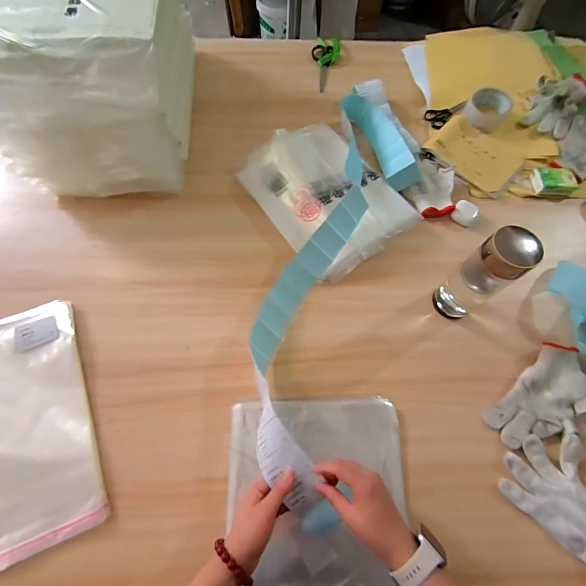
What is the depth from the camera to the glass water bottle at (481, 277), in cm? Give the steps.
Opposite edges: (435, 308), (535, 234)
Physical size parallel to the image plane ~ 18.8 cm
Size in pixels = sqrt((535 - 435)**2 + (308 - 234)**2) = 124 px
Focal length ~ 330 px
Depth = focal length * physical size / size in pixels = 330 * 18.8 / 124 = 50.0 cm
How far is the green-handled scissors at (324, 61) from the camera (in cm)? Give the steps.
Opposite edges: (340, 43), (319, 89)
Physical size parallel to the image plane ~ 12.5 cm
Size in pixels = sqrt((340 - 319)**2 + (89 - 43)**2) = 51 px
Depth = focal length * physical size / size in pixels = 330 * 12.5 / 51 = 80.9 cm
